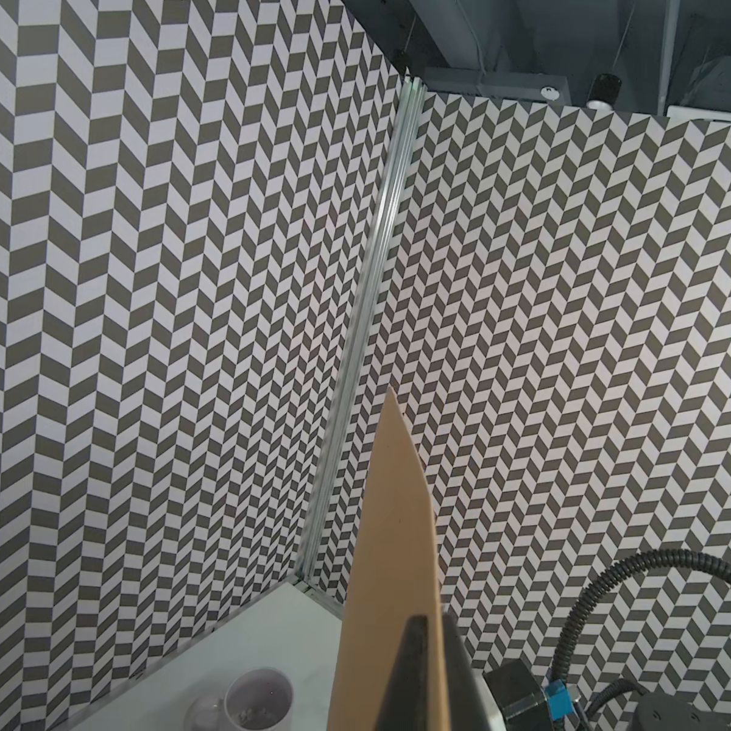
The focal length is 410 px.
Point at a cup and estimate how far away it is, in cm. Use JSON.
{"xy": [254, 706], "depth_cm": 57.5}
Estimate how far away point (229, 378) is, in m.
0.593
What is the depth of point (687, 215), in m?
0.570
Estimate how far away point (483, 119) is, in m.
0.675
